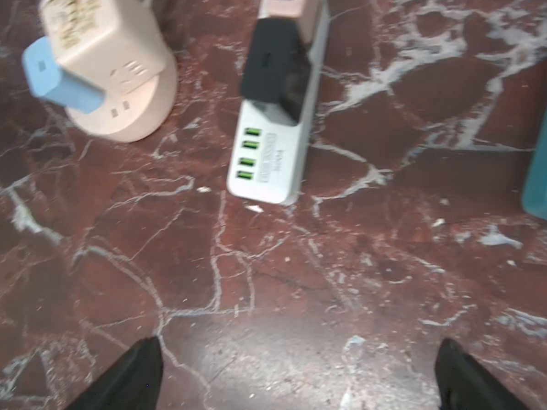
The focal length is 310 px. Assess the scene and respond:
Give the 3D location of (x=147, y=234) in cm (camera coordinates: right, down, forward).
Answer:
(-11.3, 2.4, 29.2)

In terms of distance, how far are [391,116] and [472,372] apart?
0.627 feet

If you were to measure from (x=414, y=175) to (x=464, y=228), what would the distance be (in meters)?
0.049

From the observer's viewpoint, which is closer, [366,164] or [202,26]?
[366,164]

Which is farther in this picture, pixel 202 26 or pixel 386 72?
pixel 202 26

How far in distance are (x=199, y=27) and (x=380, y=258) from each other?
0.250 meters

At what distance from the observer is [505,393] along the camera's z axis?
7.2 centimetres

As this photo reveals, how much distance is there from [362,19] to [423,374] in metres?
0.258

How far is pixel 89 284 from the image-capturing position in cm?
30.7

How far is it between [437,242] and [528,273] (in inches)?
2.38

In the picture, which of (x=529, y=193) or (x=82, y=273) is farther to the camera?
(x=82, y=273)

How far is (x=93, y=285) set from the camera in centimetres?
30.6

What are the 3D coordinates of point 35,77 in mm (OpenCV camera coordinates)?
(-181, -92, 242)

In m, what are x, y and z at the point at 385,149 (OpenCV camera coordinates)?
(0.087, -0.041, 0.233)

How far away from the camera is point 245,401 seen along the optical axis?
0.260 meters

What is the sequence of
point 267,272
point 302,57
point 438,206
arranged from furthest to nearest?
point 267,272, point 438,206, point 302,57

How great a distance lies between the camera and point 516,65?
209 mm

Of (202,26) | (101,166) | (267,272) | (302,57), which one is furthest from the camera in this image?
(101,166)

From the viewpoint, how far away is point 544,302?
0.664 feet

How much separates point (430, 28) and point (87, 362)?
0.399m

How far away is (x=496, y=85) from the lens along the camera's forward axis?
21.2 centimetres

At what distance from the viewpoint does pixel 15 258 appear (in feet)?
1.095

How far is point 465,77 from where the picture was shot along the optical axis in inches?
8.59
